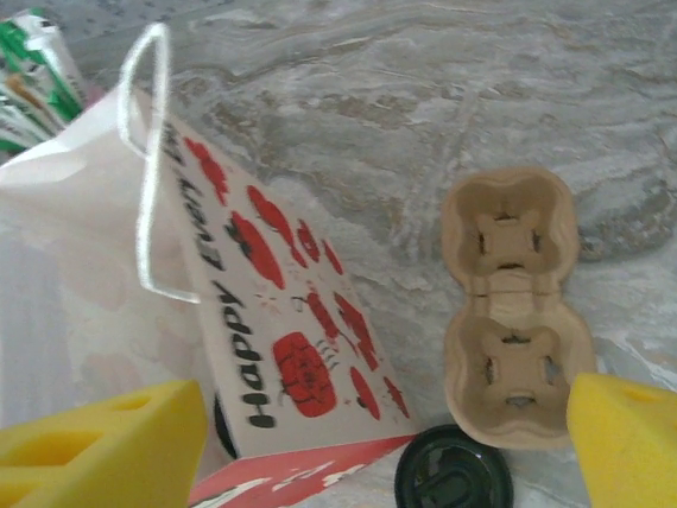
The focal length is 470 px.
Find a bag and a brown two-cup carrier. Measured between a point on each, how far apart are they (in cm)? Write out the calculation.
Bag: at (273, 330), depth ≈ 23.0 cm
Brown two-cup carrier: at (513, 312), depth ≈ 34.8 cm
Difference in the image plane ≈ 15.3 cm
Depth difference = 34.8 - 23.0 = 11.8 cm
Straight-line distance = √(difference in the image plane² + depth difference²) = √(15.3² + 11.8²) = 19.3 cm
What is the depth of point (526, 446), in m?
0.31
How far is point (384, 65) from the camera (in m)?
0.55
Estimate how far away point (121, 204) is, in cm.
31.5
